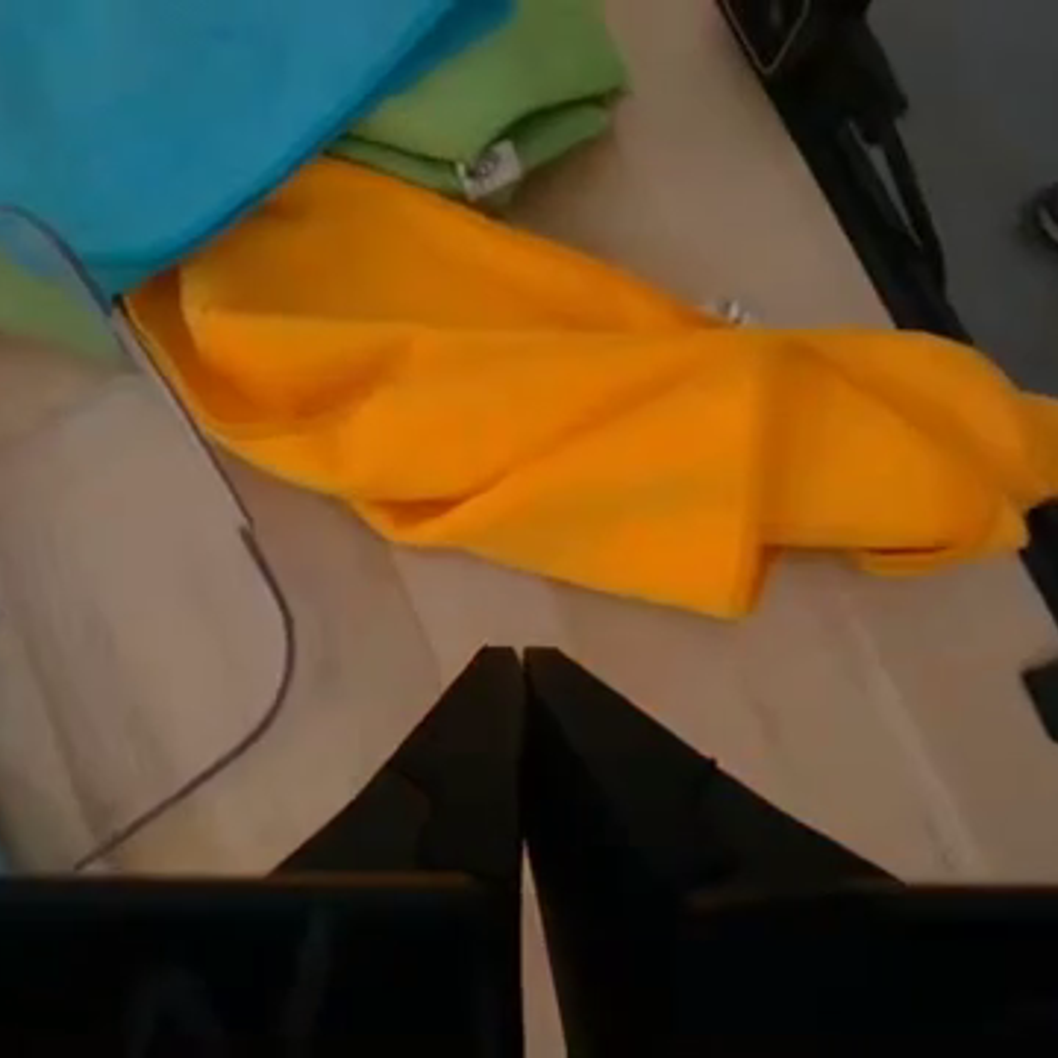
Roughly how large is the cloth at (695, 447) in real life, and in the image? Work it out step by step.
Actual span ≈ 29.3 cm
Edge pixels: (149, 286), (1020, 543)
Apparent span = √((1020 - 149)² + (543 - 286)²) = 908 px
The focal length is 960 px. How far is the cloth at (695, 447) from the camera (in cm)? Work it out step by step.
Depth = focal length × actual span / apparent span = 960 × 29.3 / 908 = 31.0 cm
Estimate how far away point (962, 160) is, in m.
1.17
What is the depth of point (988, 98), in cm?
117.5
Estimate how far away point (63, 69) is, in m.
0.33
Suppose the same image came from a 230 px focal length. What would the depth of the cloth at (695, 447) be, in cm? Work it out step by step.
Depth = focal length × actual span / apparent span = 230 × 29.3 / 908 = 7.4 cm
